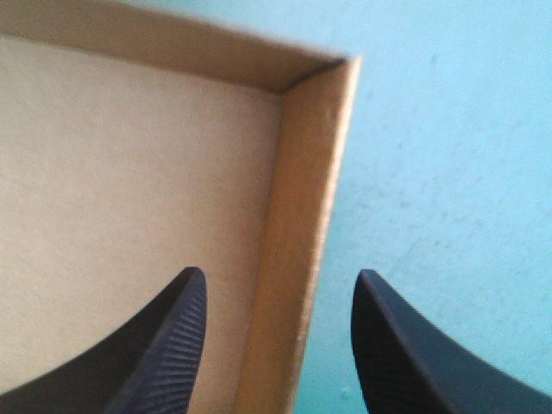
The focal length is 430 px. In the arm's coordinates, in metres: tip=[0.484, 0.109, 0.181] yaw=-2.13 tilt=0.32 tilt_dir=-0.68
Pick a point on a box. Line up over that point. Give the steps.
Box: at (171, 142)
Spot straight below the gripper: (271, 255)
Offset right in the image ≈ -0.048 m
Offset up in the image ≈ 0.049 m
Image right, in the arm's axes = (cos(yaw), sin(yaw)) = (cos(-2.13), sin(-2.13)) = (-0.531, -0.848)
Image up, in the arm's axes = (-sin(yaw), cos(yaw)) = (0.848, -0.531)
Move = offset right * image right + offset up * image up = -0.048 * (-0.531, -0.848) + 0.049 * (0.848, -0.531) = (0.067, 0.015) m
Goal = tip + move = (0.484, 0.109) + (0.067, 0.015) = (0.551, 0.124) m
Length of the move = sqrt(0.067^2 + 0.015^2) = 0.069 m
Lined up already (within 0.02 m)? 0.069 >= 0.02, so no
